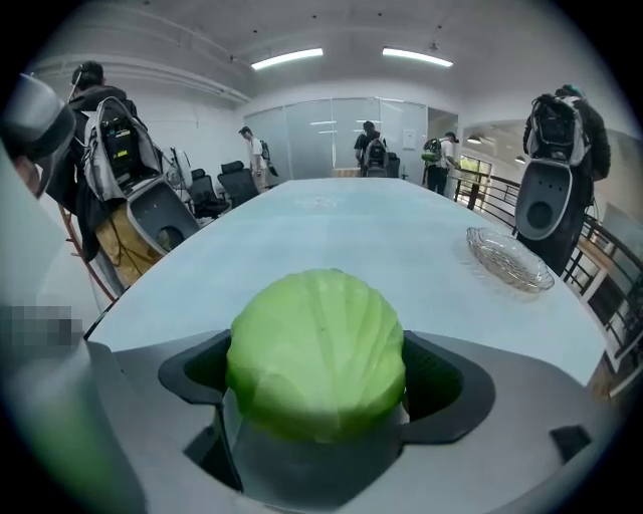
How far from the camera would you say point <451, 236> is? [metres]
0.22
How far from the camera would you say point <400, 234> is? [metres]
0.23
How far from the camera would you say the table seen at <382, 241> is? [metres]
0.22
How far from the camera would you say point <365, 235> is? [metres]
0.24
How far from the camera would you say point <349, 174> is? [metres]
2.39
